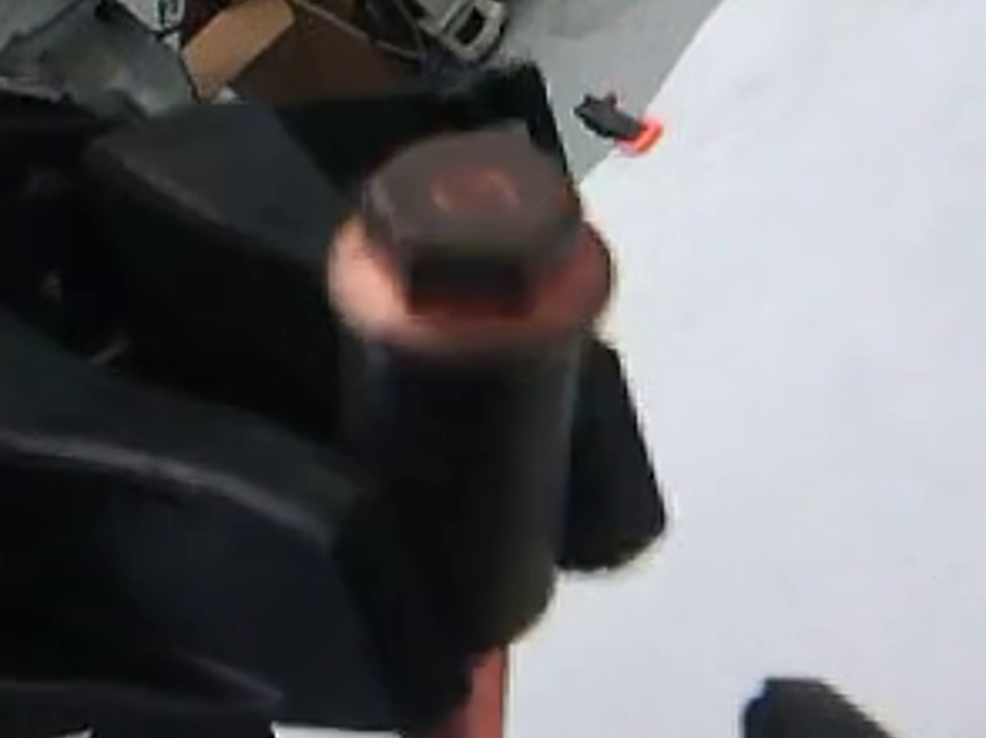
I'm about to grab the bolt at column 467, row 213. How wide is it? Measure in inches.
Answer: ~0.5 inches.
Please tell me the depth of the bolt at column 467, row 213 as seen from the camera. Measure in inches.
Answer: ~4.5 inches.
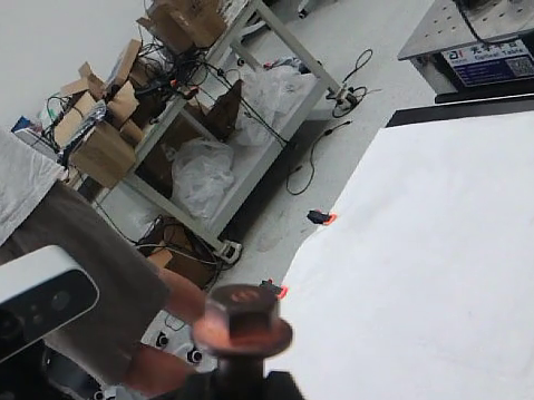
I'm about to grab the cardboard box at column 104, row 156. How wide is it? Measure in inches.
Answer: ~8.3 inches.
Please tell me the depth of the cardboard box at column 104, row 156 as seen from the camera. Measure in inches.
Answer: ~85.6 inches.
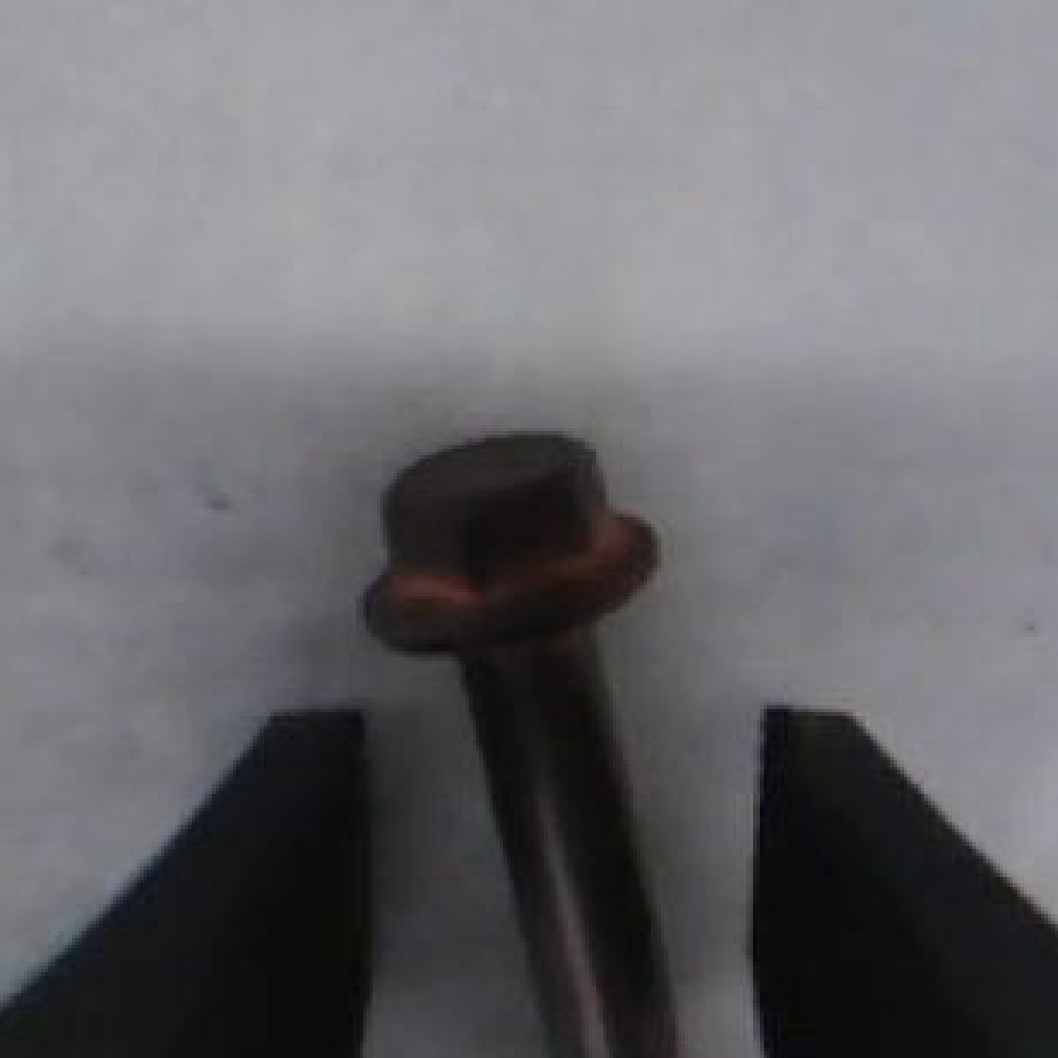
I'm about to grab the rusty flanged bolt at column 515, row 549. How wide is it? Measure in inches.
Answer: ~0.7 inches.
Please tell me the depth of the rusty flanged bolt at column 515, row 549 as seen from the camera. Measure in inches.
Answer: ~4.3 inches.
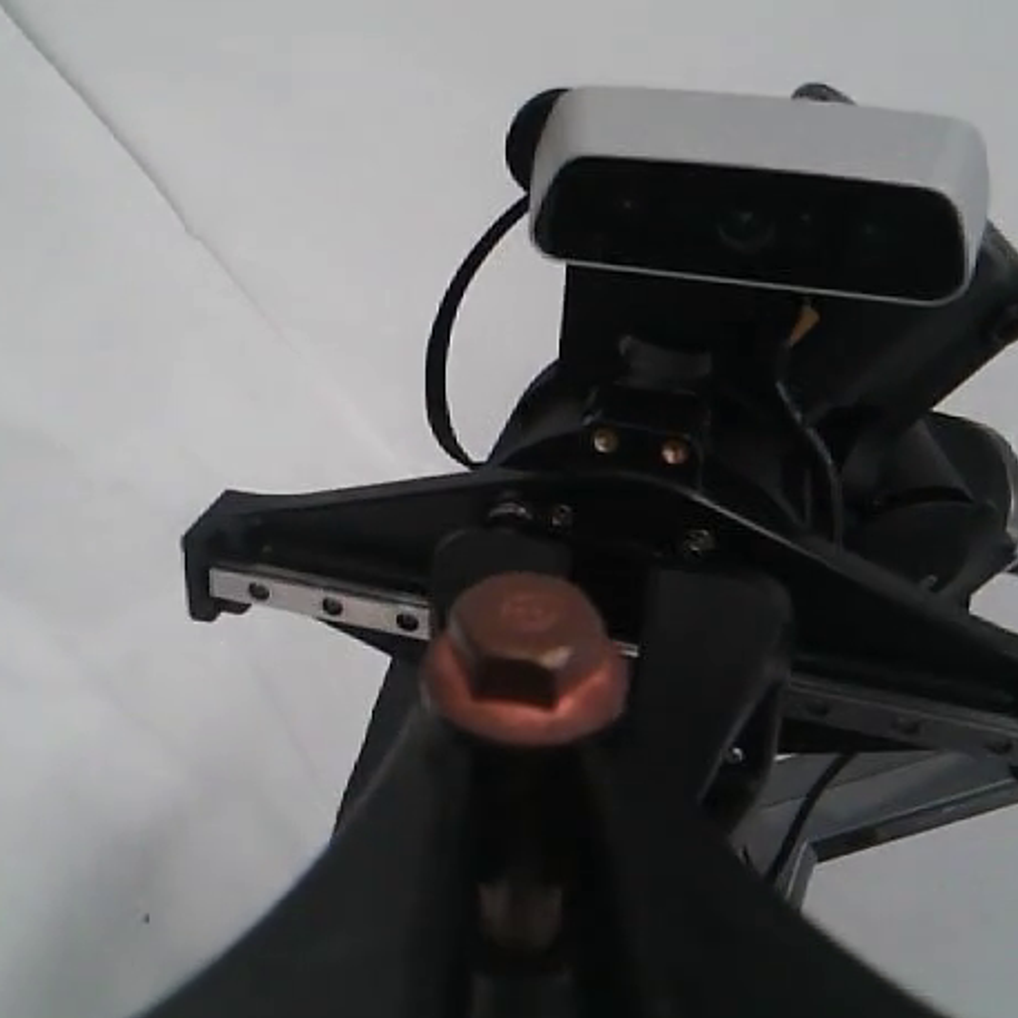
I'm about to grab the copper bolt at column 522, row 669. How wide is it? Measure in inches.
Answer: ~0.7 inches.
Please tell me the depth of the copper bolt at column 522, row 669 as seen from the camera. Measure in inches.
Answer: ~3.9 inches.
